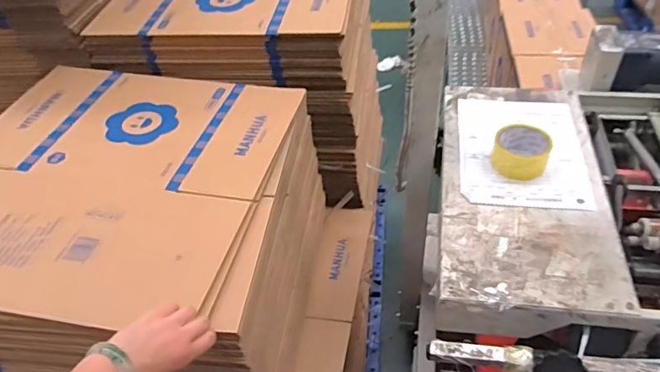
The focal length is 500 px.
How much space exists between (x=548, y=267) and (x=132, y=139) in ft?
2.569

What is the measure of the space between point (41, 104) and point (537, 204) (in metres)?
0.985

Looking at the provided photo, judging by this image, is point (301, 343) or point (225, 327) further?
point (301, 343)

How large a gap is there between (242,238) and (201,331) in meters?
0.202

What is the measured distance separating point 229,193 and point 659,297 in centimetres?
73.1

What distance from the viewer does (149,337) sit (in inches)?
22.71

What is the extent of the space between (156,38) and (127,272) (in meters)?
0.656

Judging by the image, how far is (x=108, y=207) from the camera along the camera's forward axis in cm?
85.8

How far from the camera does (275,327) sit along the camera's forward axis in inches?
34.03

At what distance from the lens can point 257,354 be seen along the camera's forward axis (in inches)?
29.81

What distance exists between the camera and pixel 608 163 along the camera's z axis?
2.940 ft

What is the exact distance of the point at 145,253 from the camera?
756 mm

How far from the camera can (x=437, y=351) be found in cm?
67.8

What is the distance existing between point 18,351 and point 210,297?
33.5 centimetres

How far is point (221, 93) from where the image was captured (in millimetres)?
1103

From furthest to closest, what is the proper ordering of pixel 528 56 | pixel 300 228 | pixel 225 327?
pixel 528 56, pixel 300 228, pixel 225 327

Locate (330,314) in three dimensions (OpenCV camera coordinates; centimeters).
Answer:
(0.1, 29.1, 110.5)

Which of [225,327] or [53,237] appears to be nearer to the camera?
[225,327]

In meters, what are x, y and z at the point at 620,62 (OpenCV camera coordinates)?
(0.581, -0.244, 1.004)

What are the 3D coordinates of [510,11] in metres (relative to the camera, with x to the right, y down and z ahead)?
(0.612, -0.584, 1.731)

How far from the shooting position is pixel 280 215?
937 millimetres

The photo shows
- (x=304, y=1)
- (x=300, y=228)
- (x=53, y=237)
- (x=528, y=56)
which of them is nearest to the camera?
(x=53, y=237)
